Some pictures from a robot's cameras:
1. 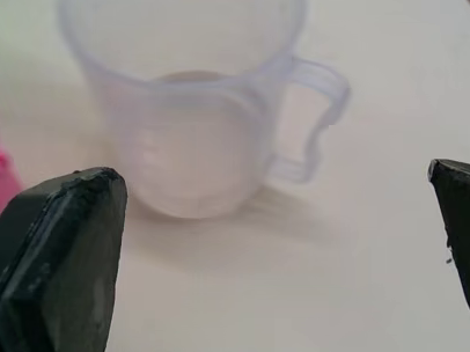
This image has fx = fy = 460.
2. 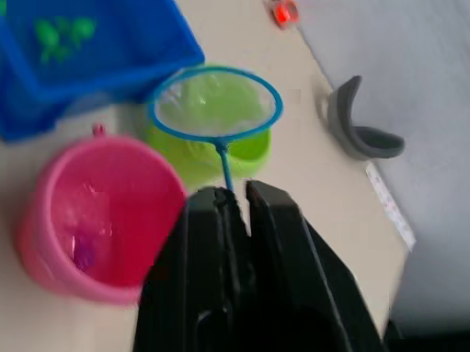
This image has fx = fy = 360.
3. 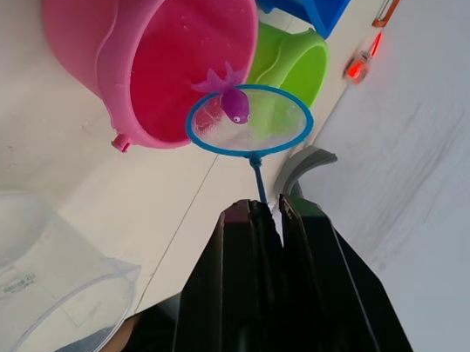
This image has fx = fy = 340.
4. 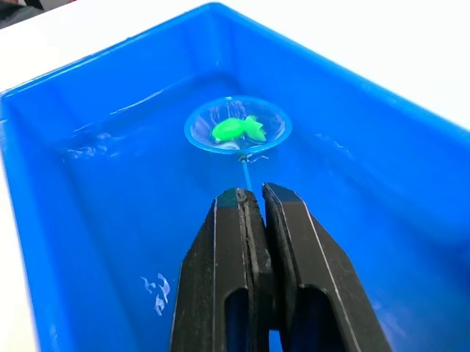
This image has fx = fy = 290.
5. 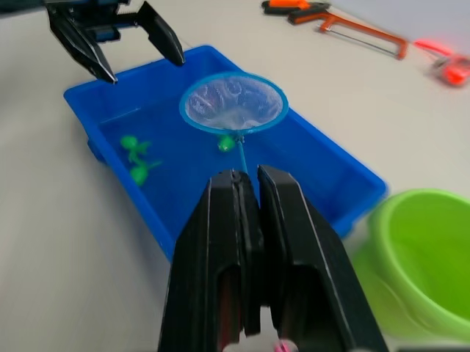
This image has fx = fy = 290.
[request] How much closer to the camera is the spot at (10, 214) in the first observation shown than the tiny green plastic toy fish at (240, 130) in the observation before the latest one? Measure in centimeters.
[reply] 13.2
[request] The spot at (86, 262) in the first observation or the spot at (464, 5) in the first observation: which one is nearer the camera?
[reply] spot at (86, 262) in the first observation
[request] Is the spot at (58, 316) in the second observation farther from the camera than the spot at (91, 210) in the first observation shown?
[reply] yes
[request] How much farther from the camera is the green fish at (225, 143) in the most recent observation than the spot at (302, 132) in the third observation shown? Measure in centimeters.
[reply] 13.7
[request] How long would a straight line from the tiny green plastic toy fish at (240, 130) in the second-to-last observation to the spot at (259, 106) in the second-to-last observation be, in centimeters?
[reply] 2.6
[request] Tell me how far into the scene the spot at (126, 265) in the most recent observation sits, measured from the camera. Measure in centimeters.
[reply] 27.5
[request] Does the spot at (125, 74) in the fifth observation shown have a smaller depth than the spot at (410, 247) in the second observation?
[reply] yes
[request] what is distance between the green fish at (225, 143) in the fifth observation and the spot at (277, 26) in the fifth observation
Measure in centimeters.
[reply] 42.5
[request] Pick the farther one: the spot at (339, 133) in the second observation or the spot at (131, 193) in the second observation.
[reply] spot at (339, 133) in the second observation
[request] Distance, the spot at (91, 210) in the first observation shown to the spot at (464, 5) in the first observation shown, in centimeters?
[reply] 37.0
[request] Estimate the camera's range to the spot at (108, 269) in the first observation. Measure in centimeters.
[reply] 8.4
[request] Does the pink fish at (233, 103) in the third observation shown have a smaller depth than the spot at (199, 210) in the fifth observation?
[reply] no
